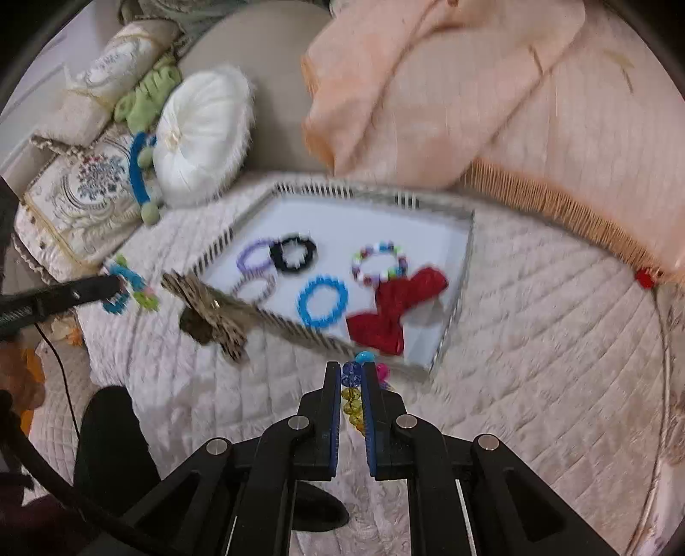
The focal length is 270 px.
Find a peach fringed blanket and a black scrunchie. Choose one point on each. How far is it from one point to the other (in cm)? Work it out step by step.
Peach fringed blanket: pixel (517, 124), depth ≈ 23.3 cm
Black scrunchie: pixel (277, 248), depth ≈ 33.8 cm
Difference across the image ≈ 35.8 cm
Depth difference = 33.8 − 23.3 = 10.5 cm
Distance = √(difference across the image² + depth difference²) = √(35.8² + 10.5²) = 37.3 cm
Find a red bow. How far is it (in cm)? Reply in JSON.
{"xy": [379, 329], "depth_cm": 24.0}
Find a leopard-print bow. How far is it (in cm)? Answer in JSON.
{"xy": [229, 323], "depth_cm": 27.2}
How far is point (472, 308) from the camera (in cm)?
25.6
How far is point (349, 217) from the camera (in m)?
0.376
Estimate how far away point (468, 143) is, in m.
0.287
